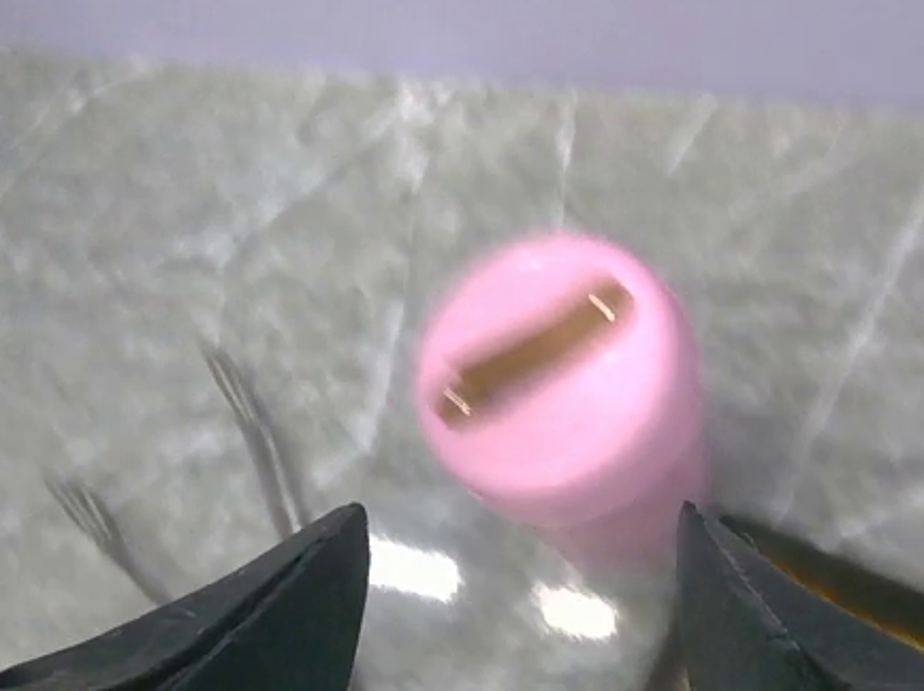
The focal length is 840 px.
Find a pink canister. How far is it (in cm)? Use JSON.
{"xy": [558, 357], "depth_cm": 30.7}
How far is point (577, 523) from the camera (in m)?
0.32
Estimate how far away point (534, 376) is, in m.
0.31
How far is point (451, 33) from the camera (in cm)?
54.5
